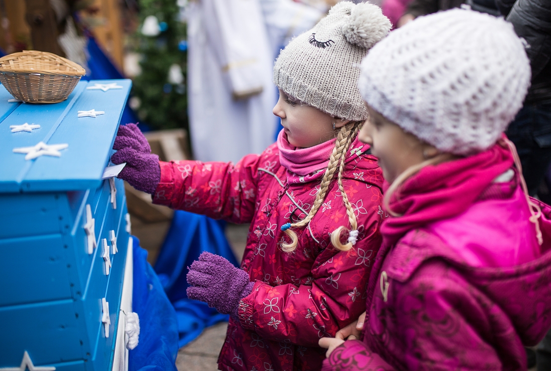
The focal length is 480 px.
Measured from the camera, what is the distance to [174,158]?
357 centimetres

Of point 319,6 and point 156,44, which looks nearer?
point 156,44

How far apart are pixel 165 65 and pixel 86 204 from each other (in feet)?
11.5

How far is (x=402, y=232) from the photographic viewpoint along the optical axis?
115 centimetres

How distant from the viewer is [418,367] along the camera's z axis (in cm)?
108

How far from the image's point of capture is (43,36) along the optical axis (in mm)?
2575

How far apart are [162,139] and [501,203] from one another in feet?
10.3

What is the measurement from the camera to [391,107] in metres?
1.11

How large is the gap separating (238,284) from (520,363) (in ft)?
2.63

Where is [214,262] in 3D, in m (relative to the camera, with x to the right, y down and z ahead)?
(-0.20, 0.25, 1.55)

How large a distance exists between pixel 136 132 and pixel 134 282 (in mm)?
740

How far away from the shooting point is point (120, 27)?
7495 mm

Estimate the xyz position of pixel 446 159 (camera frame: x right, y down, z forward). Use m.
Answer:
(0.42, -0.06, 1.16)

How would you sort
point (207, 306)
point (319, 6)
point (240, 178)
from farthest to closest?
point (319, 6)
point (207, 306)
point (240, 178)

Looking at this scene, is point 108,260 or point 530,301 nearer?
point 530,301

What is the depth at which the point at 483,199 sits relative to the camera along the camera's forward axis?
113cm

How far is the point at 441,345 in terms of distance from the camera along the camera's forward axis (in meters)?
1.06

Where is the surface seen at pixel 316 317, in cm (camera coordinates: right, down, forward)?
(12, 39, 139)

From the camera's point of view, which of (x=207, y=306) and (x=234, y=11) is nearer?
(x=207, y=306)

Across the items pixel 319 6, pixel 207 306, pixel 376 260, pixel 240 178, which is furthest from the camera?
pixel 319 6

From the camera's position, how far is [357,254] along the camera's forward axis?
139 centimetres

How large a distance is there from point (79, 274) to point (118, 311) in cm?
58

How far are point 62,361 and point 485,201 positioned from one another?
1133 mm
